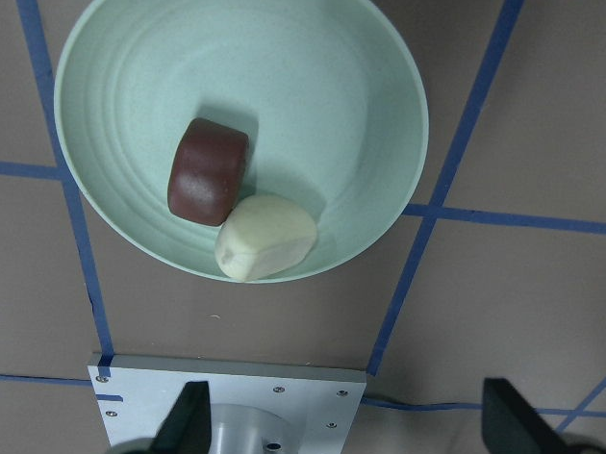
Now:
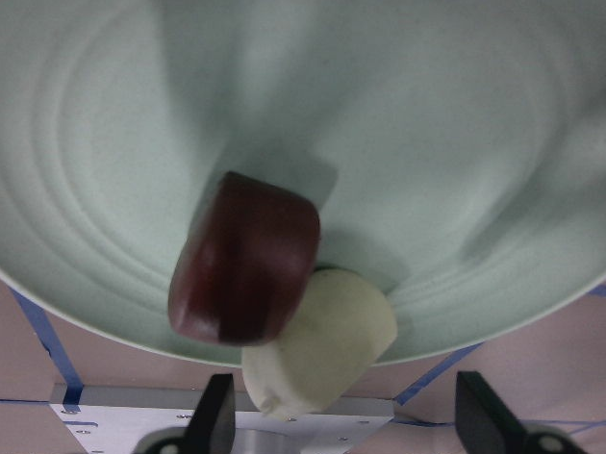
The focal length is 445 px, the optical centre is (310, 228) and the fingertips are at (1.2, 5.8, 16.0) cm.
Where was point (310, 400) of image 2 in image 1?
[249, 245]
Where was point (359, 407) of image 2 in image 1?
[336, 375]
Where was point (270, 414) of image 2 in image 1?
[226, 266]
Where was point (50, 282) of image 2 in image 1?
[102, 196]
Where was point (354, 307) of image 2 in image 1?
[284, 210]
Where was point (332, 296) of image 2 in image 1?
[269, 203]
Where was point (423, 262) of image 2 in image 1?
[330, 188]
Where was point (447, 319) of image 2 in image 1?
[356, 232]
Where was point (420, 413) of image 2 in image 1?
[393, 392]
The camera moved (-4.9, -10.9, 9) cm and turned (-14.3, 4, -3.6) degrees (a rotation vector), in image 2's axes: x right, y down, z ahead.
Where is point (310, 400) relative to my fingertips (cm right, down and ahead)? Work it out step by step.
Match in image 1: (249, 245)
Lens distortion: small
Corrected for the turn = (249, 245) rotated by (14.3, -4, 3.6) degrees = (218, 127)
Disparity in y = 127 - 400 = -273 px
Pixels from centre = 127 - 228 = -101 px
Depth = (focal length · move down - pixels from centre · move ahead) / disparity = (445 · (-10.9) - (-101) · 9) / (-273) = (-4850.5 - (-909)) / (-273) = -3941.5 / (-273) = 14.4 cm
Right of the camera = (x - centre x) · depth / focal length = (310 - 310) · 14.4 / 445 = 0.0 cm
Down from the camera = (y - centre y) · depth / focal length = (400 - 228) · 14.4 / 445 = 5.6 cm
From the fingertips = (right, down, depth) - fingertips = (0.0, 5.6, 14.4) - (1.2, 5.8, 16.0) = (-1.2, -0.2, -1.6) cm
Between the fingers? yes
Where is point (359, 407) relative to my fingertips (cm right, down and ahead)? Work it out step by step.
Match in image 1: (336, 375)
Lens distortion: small
Corrected for the turn = (336, 375) rotated by (14.3, -4, 3.6) degrees = (299, 259)
Disparity in y = 259 - 407 = -148 px
Pixels from centre = 259 - 228 = 31 px
Depth = (focal length · move down - pixels from centre · move ahead) / disparity = (445 · (-10.9) - 31 · 9) / (-148) = (-4850.5 - 279) / (-148) = -5129.5 / (-148) = 34.7 cm
Right of the camera = (x - centre x) · depth / focal length = (359 - 310) · 34.7 / 445 = 3.8 cm
Down from the camera = (y - centre y) · depth / focal length = (407 - 228) · 34.7 / 445 = 14.0 cm
From the fingertips = (right, down, depth) - fingertips = (3.8, 14.0, 34.7) - (1.2, 5.8, 16.0) = (2.6, 8.2, 18.7) cm
Between the fingers? no
